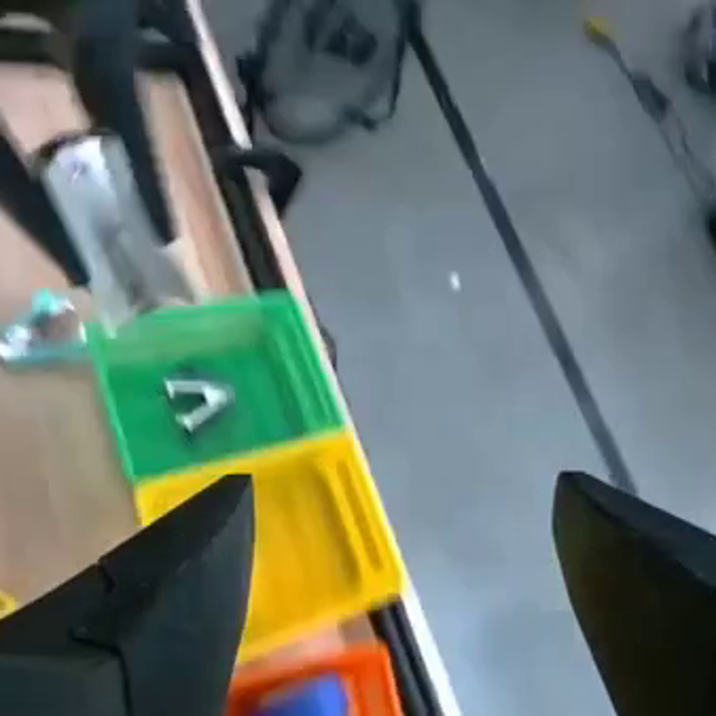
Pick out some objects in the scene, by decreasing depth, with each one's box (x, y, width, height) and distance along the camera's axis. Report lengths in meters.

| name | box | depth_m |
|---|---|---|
| black backpack | [237, 0, 182, 144] | 1.726 |
| green plastic bin | [89, 292, 254, 191] | 0.538 |
| yellow plastic bin | [136, 430, 266, 231] | 0.493 |
| small metal part | [165, 377, 70, 57] | 0.490 |

